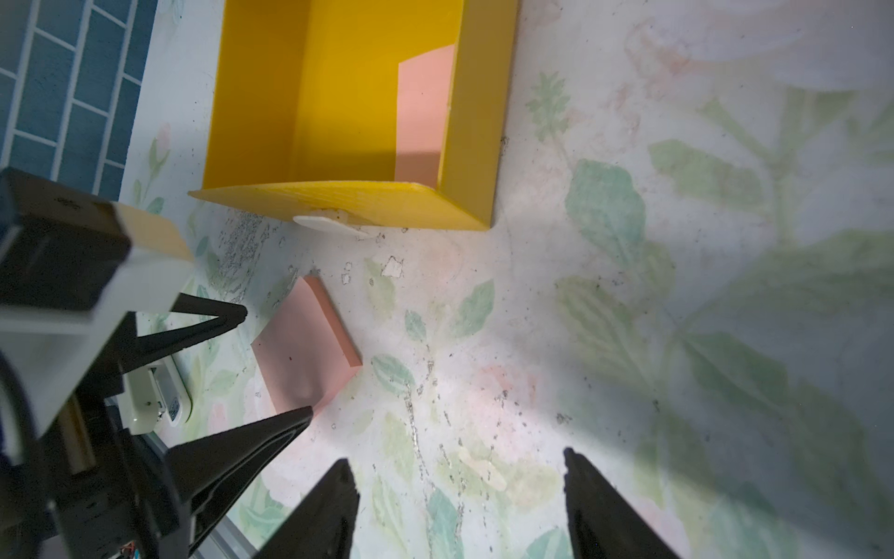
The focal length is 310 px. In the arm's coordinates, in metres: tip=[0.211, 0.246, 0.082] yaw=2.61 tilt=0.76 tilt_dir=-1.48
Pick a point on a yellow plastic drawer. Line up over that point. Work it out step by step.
Yellow plastic drawer: pixel (302, 148)
Going straight down, the gripper lands at: (522, 415)
Gap right in the picture ≈ -0.170 m
Gap up in the picture ≈ 0.174 m
Picture right, in the arm's axes = (cos(yaw), sin(yaw)) = (cos(2.61), sin(2.61)) = (-0.862, 0.507)
Picture up, in the arm's axes = (-sin(yaw), cos(yaw)) = (-0.507, -0.862)
Move = gap right * picture right + gap up * picture up = -0.170 * (-0.862, 0.507) + 0.174 * (-0.507, -0.862) = (0.058, -0.236) m
Goal = tip + move = (0.211, 0.246) + (0.058, -0.236) = (0.269, 0.010) m
Distance to move = sqrt(0.058^2 + (-0.236)^2) = 0.243 m
Lined up to begin with (within 0.02 m)? 0.243 >= 0.02, so no
